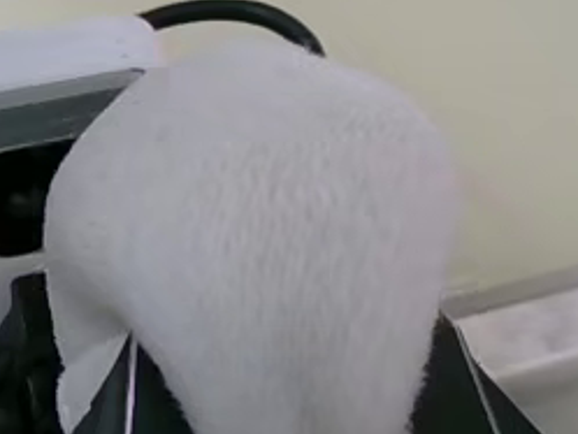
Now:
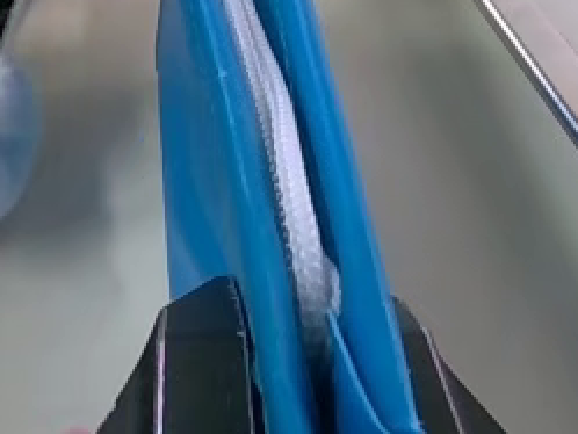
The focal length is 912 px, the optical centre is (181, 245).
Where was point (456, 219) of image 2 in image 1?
out of view
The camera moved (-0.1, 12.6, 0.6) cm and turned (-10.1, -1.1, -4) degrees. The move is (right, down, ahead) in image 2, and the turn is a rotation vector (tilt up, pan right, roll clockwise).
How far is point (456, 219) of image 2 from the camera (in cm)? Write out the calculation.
Match in image 1: out of view, so can't triangulate
Depth by eye ≈ 18.2 cm
